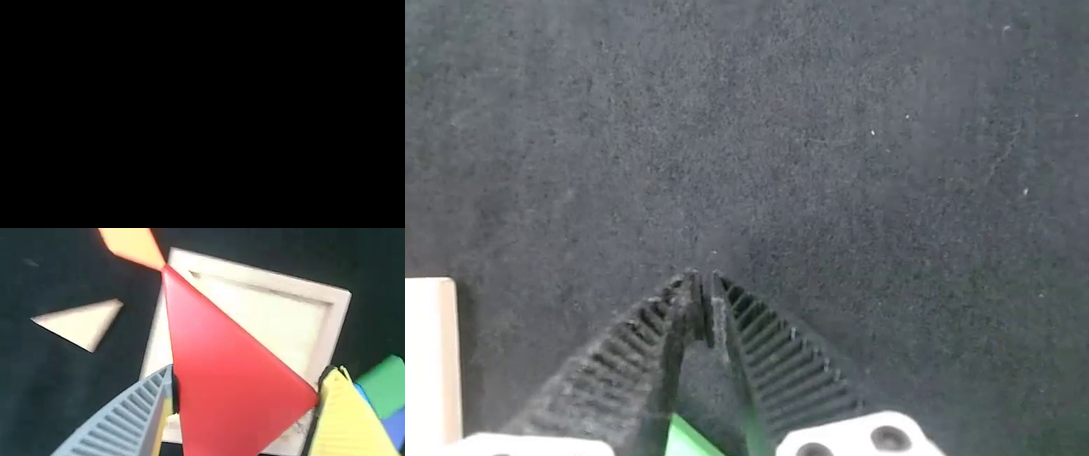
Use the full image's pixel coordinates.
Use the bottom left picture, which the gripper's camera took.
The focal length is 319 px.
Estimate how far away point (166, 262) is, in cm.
19.2
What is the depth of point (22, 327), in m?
0.18
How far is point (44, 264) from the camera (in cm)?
17.8
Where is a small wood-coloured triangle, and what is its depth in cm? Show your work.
Position in the image: (79, 322)
Endpoints: (76, 307), (85, 349)
Apparent size = sqrt((85 - 76)^2 + (349 - 307)^2) = 43 px
True size: about 2.5 cm
Distance = focal length * true size / apparent size = 319 * 2.5 / 43 = 18.5 cm
